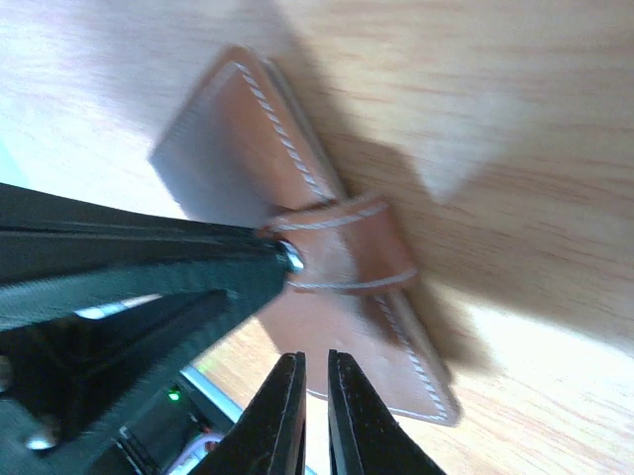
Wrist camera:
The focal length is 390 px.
Between the point at <533, 184> and the point at <513, 362>, the object deeper in the scene is the point at <513, 362>.
The direct distance between the point at <513, 362> and the point at <143, 296> works out to 85 millimetres.
Seen from the camera, of the point at <533, 109> and the point at <143, 296> the further one is the point at <143, 296>.
The real-world distance between the point at <533, 109> and the point at <334, 46> is approximately 40 millimetres.
Relative to the camera, the point at <244, 28> sits at a depth of 93 millimetres.
In camera coordinates, the point at <334, 46> has a depth of 78 millimetres.
